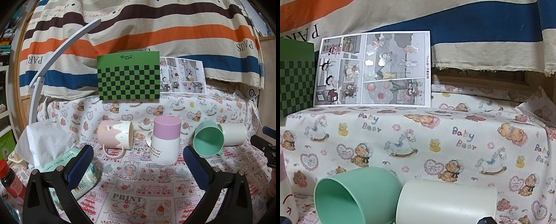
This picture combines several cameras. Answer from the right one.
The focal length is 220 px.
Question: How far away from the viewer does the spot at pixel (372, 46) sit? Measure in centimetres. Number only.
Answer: 40.6

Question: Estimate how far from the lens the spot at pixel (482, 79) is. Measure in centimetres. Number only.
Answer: 41.1

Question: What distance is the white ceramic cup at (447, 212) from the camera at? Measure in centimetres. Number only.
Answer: 21.2

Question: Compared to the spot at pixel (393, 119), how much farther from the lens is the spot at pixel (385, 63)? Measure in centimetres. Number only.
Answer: 10.9

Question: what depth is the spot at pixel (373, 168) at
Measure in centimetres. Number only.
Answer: 26.0

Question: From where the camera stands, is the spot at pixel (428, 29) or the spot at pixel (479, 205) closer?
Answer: spot at pixel (479, 205)

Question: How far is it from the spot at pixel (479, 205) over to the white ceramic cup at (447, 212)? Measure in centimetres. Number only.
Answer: 3.6

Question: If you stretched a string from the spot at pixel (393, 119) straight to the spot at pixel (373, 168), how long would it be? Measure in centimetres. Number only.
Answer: 7.1

